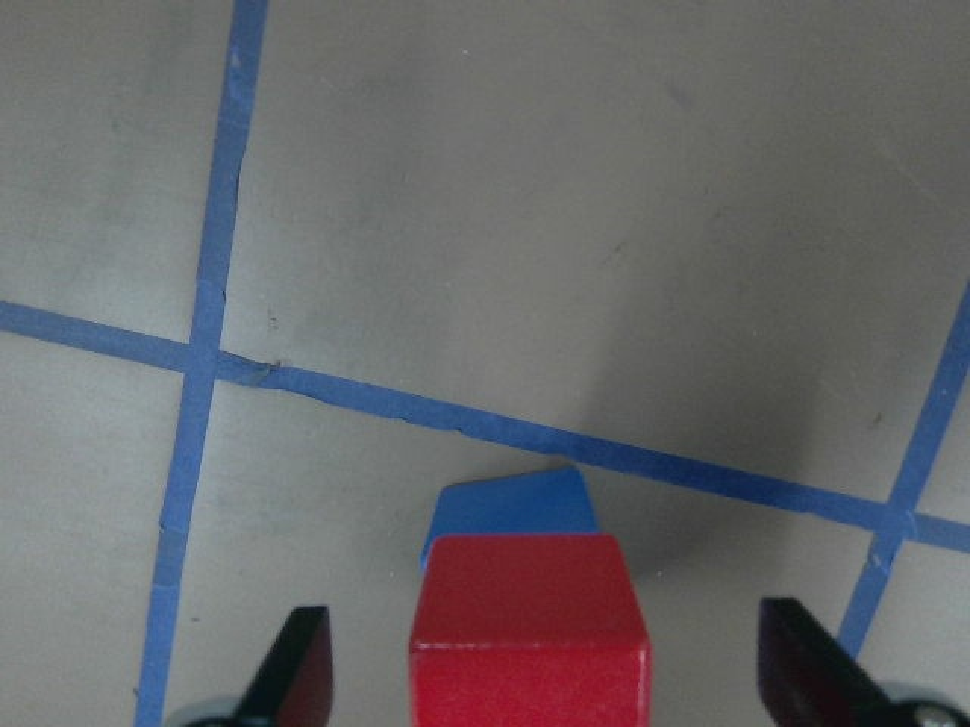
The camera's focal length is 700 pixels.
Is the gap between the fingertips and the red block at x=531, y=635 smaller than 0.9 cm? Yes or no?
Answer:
No
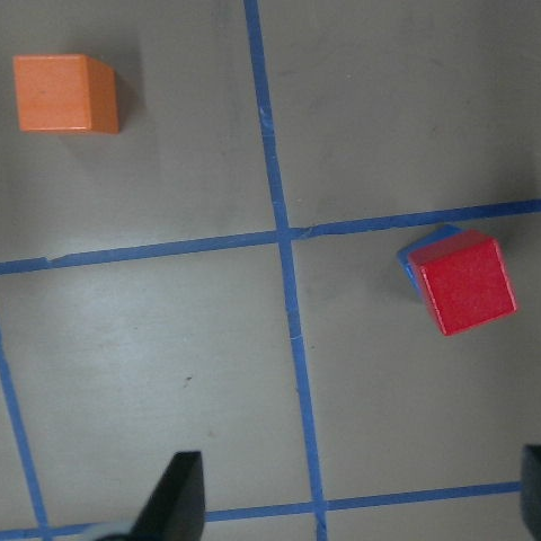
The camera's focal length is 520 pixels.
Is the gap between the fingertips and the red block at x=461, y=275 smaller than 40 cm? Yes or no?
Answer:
Yes
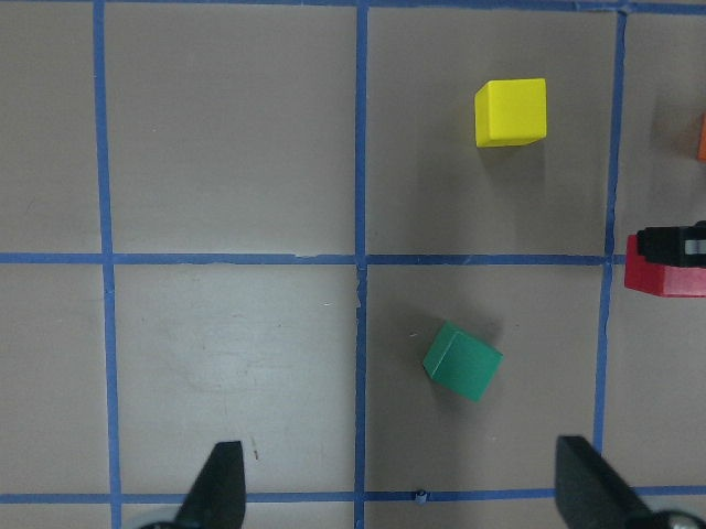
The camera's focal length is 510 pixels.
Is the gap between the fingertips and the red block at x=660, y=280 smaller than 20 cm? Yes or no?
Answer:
No
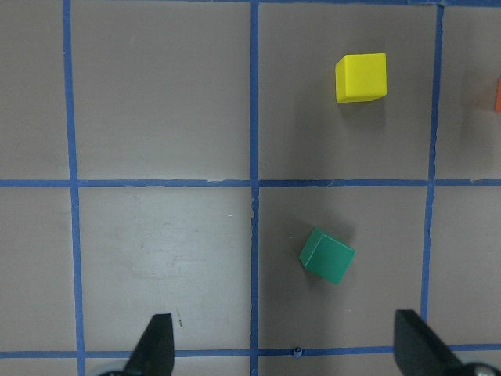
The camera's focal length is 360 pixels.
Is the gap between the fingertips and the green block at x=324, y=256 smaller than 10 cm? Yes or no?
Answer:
No
